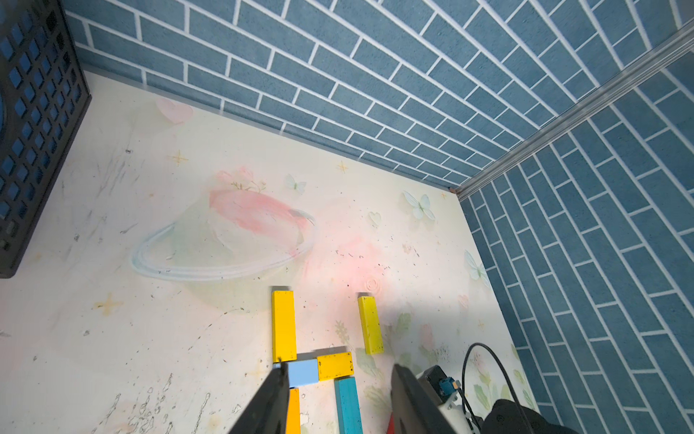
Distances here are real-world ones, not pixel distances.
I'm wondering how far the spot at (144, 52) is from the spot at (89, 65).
about 81 mm
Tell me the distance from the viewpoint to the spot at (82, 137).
about 327 mm
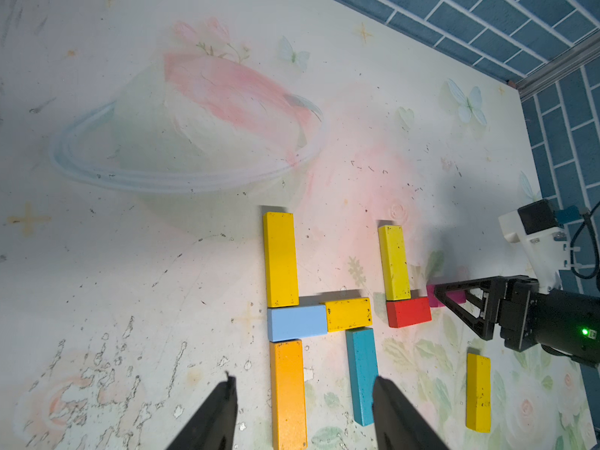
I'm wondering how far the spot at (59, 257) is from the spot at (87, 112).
about 118 mm
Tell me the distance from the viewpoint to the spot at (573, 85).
about 539 mm
